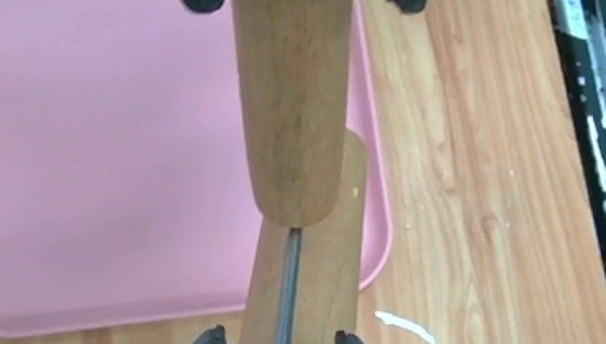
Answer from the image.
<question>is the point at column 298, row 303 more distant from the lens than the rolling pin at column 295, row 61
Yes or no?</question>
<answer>Yes.</answer>
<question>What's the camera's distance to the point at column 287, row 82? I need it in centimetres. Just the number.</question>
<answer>13.7</answer>
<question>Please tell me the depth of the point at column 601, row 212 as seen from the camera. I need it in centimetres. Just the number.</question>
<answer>38.6</answer>
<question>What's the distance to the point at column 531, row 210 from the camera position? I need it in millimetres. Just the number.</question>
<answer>379</answer>
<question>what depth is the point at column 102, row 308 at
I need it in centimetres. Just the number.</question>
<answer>34.6</answer>
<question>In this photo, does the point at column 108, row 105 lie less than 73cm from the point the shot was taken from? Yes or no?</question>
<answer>Yes.</answer>
